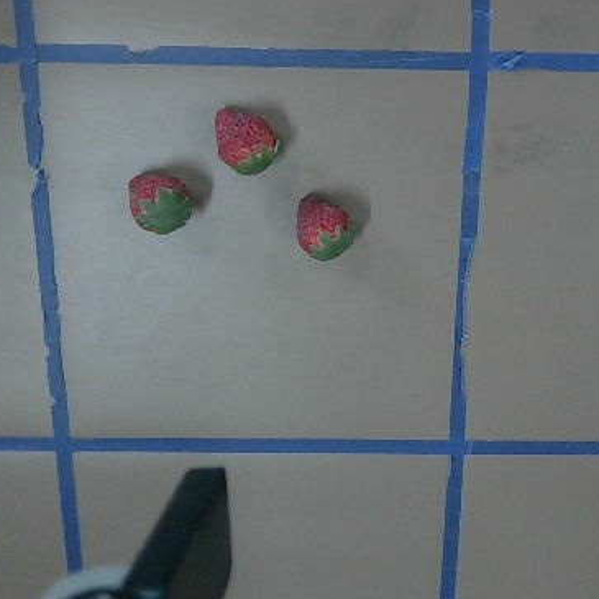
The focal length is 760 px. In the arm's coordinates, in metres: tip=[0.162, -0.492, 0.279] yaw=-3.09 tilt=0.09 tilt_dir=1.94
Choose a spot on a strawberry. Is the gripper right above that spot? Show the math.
Strawberry: at (160, 197)
Going straight down, the gripper lands at: (409, 216)
Error right in the image ≈ -0.131 m
Error up in the image ≈ 0.020 m
Image right, in the arm's axes = (cos(yaw), sin(yaw)) = (cos(-3.09), sin(-3.09)) = (-0.999, -0.052)
Image up, in the arm's axes = (-sin(yaw), cos(yaw)) = (0.052, -0.999)
Move = error right × image right + error up × image up = -0.131 × (-0.999, -0.052) + 0.020 × (0.052, -0.999) = (0.132, -0.013) m
Target = tip + move = (0.162, -0.492) + (0.132, -0.013) = (0.294, -0.505) m
Length of the move = √(0.132² + (-0.013)²) = 0.133 m
Lined up (within 0.02 m)? 0.133 ≥ 0.02, so no
